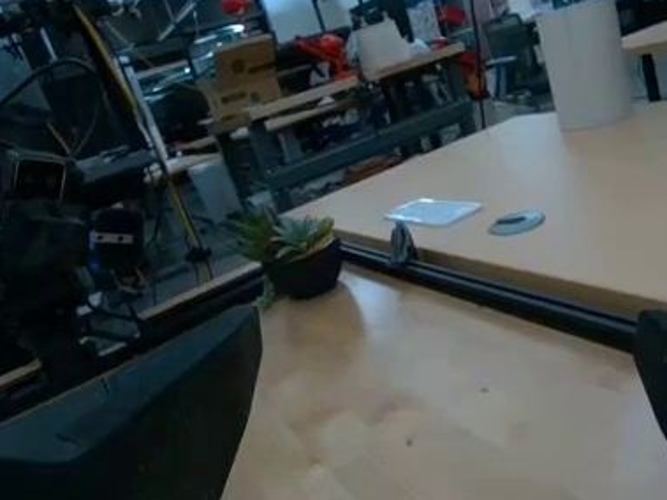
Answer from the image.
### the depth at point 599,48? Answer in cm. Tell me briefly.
Point 599,48 sits 107 centimeters from the camera.

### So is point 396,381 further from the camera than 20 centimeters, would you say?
yes

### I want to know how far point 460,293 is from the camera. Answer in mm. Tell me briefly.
The distance from the camera to point 460,293 is 570 millimeters.

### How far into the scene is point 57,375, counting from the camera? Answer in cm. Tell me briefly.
The camera sees point 57,375 at a depth of 70 centimeters.

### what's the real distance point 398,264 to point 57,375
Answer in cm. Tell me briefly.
The actual distance between point 398,264 and point 57,375 is close to 42 centimeters.

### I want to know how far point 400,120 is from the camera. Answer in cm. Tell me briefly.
The range from the camera to point 400,120 is 284 centimeters.

